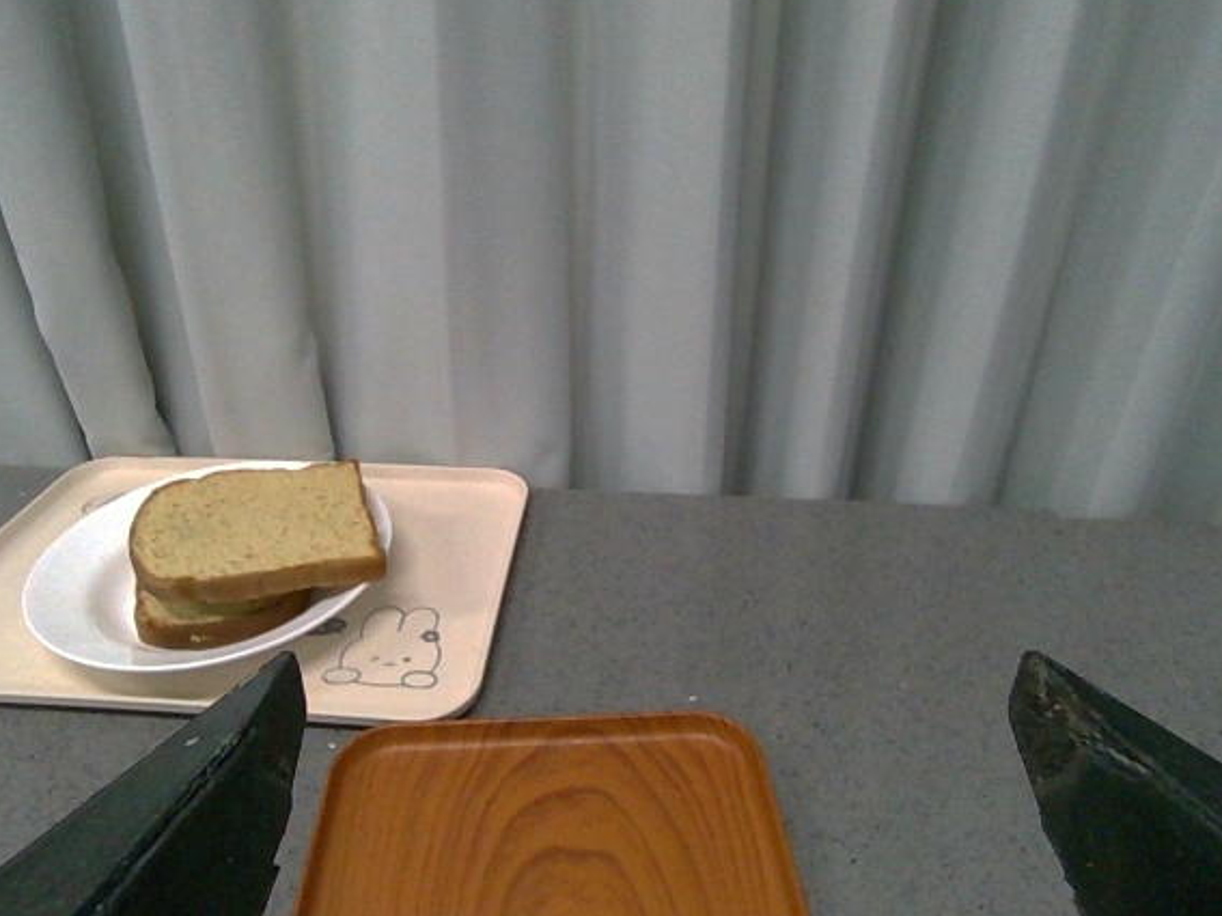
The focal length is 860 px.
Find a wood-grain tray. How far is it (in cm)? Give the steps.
Pixel: (542, 848)
Opposite edges: (311, 850), (787, 850)
Span in pixels = 787 − 311 = 476 px
Real span ≈ 22.0 cm
Depth = focal length × real span ÷ span in pixels = 860 × 22.0 ÷ 476 = 39.7 cm
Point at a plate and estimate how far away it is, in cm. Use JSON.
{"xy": [78, 593], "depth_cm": 56.3}
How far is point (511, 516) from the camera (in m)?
0.649
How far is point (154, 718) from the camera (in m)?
0.477
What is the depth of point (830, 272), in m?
0.596
